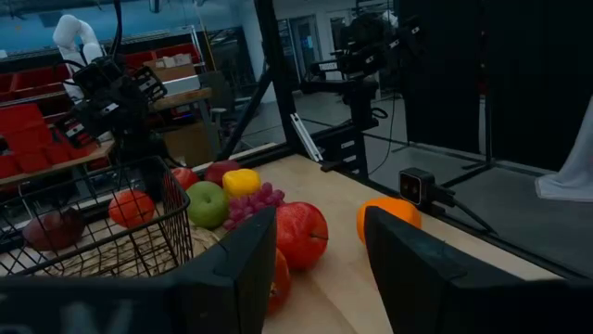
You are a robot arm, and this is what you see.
> A person stands across from the camera looking straight at it. To that person, is the green apple on the right or left side of the fruit at x=301, y=235?
A) left
B) right
B) right
> If I stand where the camera is, which way do I move my hand to go from the green apple to the fruit at x=301, y=235, right or left?
A) left
B) right
B) right
> If this were one lens of a stereo pair, which would show the smaller disparity between left and right images: the yellow pepper at x=242, y=182 or the fruit at x=301, y=235?
A) the fruit
B) the yellow pepper
B) the yellow pepper
> Printing this photo line by line beginning at the top, would the yellow pepper at x=242, y=182 start printing later than the fruit at x=301, y=235?
A) yes
B) no
B) no
